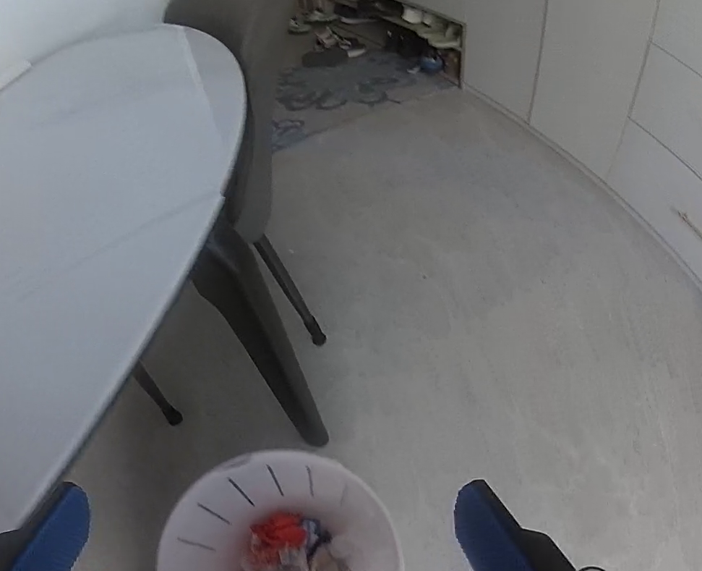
1. Depth reading at the spot at pixel (138, 495)?
87.8 centimeters
2. Is it the bin at (200, 522) or the spot at pixel (263, 528) that's farther from the camera?
the spot at pixel (263, 528)
3. Which is the far one, the spot at pixel (18, 365) or the spot at pixel (13, 451)?
the spot at pixel (18, 365)
4. The spot at pixel (27, 331) vs the spot at pixel (295, 169): is the first one farther from the camera?
no
5. From this vantage point, how far off is the spot at pixel (237, 150)?
39.4 centimeters
